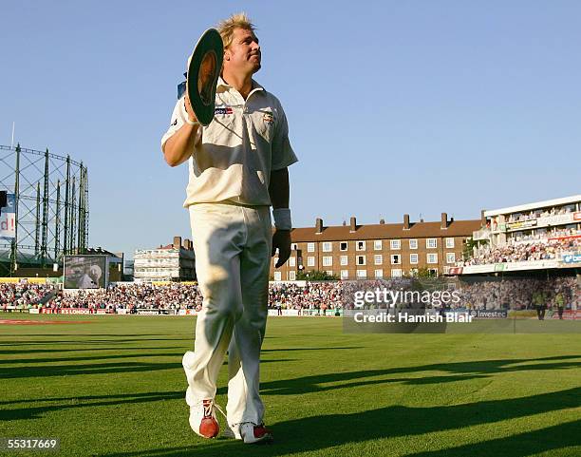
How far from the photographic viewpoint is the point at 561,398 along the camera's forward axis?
668 centimetres

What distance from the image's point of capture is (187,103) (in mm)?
4105

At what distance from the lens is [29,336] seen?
74.2ft

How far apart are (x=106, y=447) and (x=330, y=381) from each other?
4.54 meters

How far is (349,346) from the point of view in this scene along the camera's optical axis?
16.7 metres

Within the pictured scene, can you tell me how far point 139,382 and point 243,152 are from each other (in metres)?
4.59

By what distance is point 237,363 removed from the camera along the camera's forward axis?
15.9ft

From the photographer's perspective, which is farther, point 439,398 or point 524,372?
point 524,372

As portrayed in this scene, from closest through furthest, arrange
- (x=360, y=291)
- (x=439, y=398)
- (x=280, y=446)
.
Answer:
(x=280, y=446) < (x=439, y=398) < (x=360, y=291)

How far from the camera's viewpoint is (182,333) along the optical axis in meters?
25.8

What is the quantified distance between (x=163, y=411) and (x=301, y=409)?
1.16 meters

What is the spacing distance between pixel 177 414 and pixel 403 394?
8.17 feet

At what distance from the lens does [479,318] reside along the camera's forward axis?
31.5 meters

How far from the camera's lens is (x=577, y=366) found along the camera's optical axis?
35.2 ft

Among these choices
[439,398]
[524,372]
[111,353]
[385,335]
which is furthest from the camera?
[385,335]

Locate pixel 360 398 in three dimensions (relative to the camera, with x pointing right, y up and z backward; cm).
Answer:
(68, -165, -660)

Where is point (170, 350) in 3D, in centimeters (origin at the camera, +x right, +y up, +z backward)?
(-276, -279, -1560)

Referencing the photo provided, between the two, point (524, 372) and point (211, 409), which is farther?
point (524, 372)

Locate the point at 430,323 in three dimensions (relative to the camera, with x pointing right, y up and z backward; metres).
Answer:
(5.26, -3.57, -25.53)

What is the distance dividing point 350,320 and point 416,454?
77.2 feet

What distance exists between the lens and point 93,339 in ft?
69.0

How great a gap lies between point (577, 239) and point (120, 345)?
2345 inches

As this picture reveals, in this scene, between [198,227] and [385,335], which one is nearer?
[198,227]
